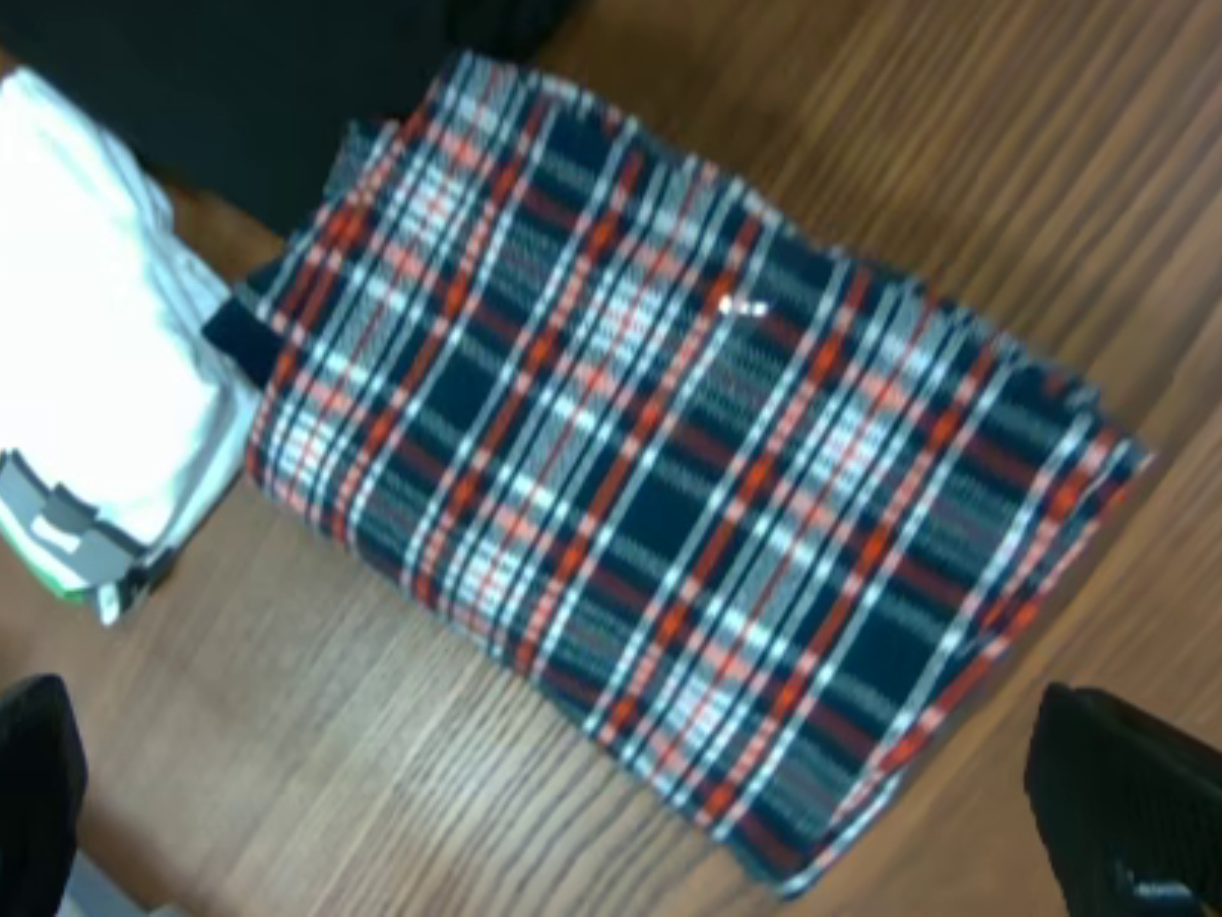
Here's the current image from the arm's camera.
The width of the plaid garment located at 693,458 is 6 in.
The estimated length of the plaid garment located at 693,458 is 10 in.
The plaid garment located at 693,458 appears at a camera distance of 11 in.
